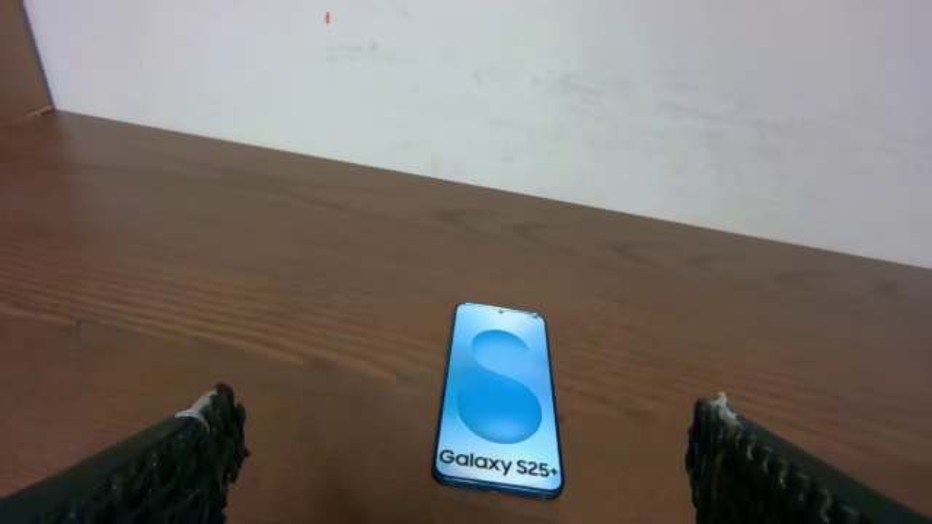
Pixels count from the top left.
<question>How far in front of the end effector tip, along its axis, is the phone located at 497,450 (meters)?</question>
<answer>about 0.129 m</answer>
